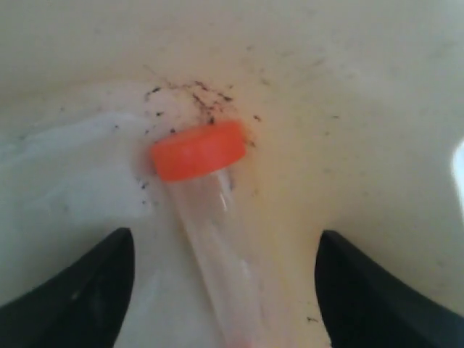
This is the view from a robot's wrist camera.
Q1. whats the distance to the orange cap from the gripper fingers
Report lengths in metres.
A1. 0.036 m

